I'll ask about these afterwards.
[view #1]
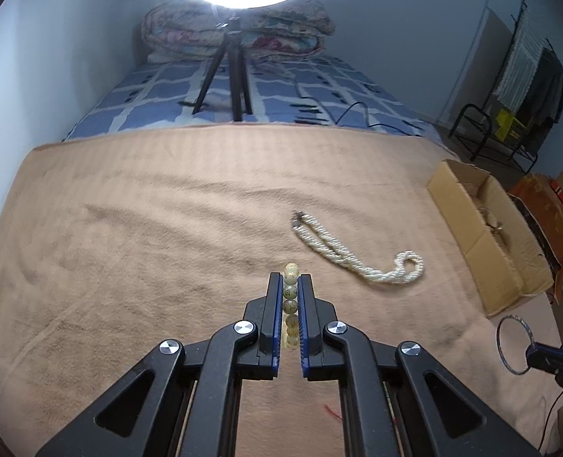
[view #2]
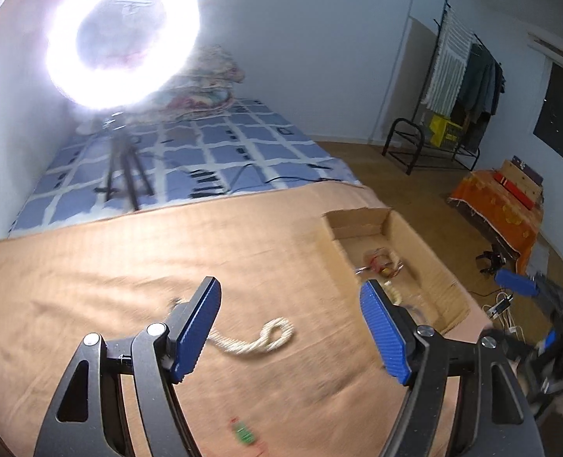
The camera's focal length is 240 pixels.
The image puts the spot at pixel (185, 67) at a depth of 27.2 in.
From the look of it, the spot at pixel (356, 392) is 9.2 in from the camera.
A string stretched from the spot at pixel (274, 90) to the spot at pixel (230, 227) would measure 52.8 in.
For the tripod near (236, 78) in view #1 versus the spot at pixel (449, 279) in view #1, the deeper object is the tripod near (236, 78) in view #1.
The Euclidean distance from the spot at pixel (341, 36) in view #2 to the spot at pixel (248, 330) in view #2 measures 71.7 in.
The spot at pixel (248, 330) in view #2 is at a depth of 11.2 in.
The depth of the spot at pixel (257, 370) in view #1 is 2.7 in.
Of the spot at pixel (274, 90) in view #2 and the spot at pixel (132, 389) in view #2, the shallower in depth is the spot at pixel (132, 389) in view #2.
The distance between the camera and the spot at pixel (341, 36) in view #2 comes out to 49.3 in.
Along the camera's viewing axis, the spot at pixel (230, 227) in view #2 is 16.5 in out.
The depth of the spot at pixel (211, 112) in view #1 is 16.4 in.
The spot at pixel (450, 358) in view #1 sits 7.0 in from the camera.
